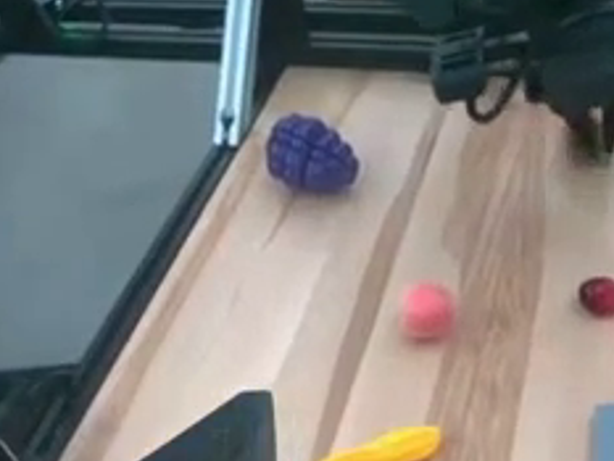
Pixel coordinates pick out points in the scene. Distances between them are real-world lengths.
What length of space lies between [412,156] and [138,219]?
140.2cm

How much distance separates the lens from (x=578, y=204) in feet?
1.768

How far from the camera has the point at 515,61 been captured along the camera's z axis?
49.4cm

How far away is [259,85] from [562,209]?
26.3cm

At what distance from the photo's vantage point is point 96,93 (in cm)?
236.9

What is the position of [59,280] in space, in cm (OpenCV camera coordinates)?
(-51.1, 10.7, 182.6)

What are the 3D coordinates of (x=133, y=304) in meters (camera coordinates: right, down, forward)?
(-0.106, 0.046, 0.535)

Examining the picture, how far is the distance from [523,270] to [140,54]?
41.2 cm

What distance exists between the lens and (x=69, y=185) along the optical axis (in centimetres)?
206.8

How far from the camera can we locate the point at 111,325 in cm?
52.4

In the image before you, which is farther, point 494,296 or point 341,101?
point 341,101

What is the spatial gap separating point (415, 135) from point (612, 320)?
0.711 ft

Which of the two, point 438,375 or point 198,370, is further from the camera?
point 198,370

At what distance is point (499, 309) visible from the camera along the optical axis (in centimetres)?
48.5

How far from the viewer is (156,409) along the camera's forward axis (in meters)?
0.473

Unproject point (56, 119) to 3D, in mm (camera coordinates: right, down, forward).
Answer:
(-644, -284, 2296)

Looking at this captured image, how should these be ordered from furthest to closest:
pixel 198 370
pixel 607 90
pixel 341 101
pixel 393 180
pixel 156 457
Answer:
pixel 341 101 > pixel 393 180 > pixel 198 370 > pixel 607 90 > pixel 156 457

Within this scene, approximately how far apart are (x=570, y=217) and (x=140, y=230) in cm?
146.9

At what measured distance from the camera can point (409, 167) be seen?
0.594 metres

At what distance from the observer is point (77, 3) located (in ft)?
2.591

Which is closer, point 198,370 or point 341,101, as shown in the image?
point 198,370

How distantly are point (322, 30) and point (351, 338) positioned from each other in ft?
1.076

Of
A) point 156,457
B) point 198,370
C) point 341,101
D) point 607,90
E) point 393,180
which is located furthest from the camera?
point 341,101
